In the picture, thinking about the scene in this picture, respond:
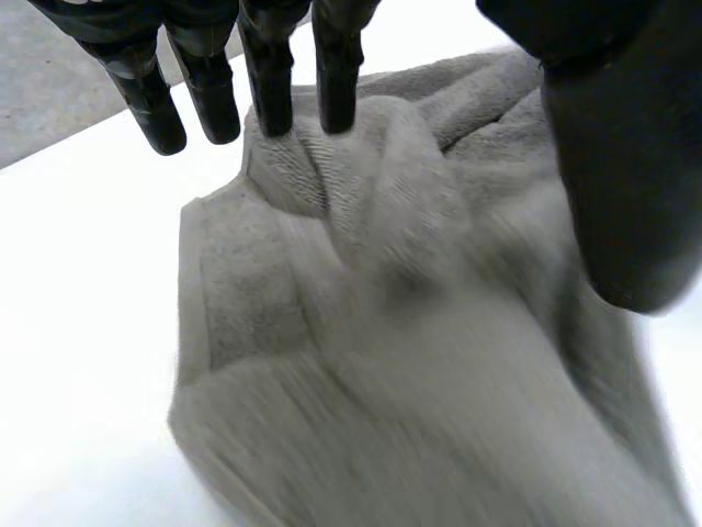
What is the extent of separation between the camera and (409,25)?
25.69 inches

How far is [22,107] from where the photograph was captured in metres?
0.55

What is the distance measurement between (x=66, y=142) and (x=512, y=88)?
0.57 meters

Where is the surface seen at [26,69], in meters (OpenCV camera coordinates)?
(-0.410, -0.249, 0.538)

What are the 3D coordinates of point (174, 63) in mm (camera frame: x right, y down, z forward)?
(-269, -309, 648)

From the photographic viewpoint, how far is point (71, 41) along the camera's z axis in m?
0.56

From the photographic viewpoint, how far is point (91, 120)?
1.978 ft

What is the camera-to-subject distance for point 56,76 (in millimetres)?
559

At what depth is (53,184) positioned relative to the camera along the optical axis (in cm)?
48.1

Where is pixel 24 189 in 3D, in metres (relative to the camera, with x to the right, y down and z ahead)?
(-0.373, -0.089, 0.486)

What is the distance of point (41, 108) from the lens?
56.2 centimetres

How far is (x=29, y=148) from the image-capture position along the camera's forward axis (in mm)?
568

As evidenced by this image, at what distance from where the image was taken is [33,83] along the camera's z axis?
0.55 meters
